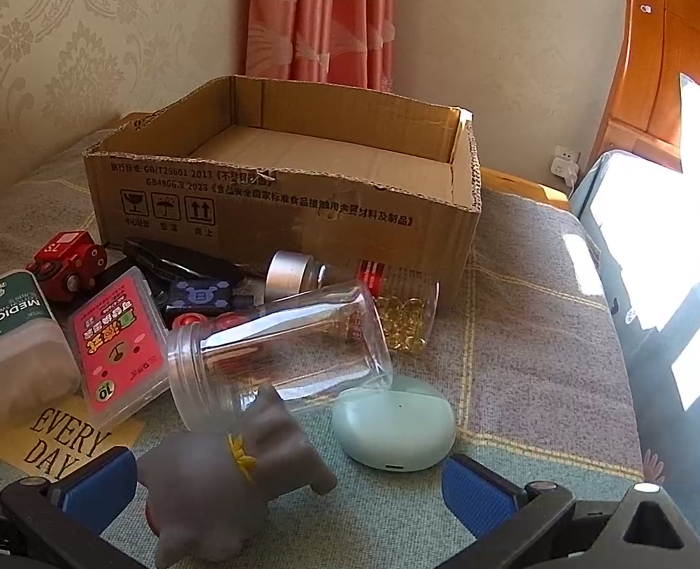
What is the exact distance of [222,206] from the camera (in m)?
0.280

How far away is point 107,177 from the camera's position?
0.277m

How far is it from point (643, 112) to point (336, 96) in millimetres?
1102

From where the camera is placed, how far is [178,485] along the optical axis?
152 millimetres

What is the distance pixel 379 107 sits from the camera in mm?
464

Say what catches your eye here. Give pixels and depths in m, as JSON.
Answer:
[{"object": "grey rubber cat figurine", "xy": [231, 481], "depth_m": 0.155}]

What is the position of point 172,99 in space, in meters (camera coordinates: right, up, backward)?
(-0.278, 0.311, -0.699)

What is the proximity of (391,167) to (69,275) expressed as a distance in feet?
1.002

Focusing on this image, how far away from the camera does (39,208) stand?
34.0cm

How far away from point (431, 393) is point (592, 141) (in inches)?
58.18

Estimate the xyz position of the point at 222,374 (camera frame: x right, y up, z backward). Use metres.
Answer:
(-0.052, -0.036, -0.186)

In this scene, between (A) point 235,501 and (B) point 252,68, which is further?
(B) point 252,68

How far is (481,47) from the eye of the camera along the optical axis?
1.288 meters

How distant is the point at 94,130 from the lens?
0.523 m

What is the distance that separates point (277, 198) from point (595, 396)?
0.230 meters

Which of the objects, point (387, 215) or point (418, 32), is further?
point (418, 32)

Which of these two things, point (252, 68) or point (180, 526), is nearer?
point (180, 526)

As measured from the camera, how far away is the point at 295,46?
87.4cm
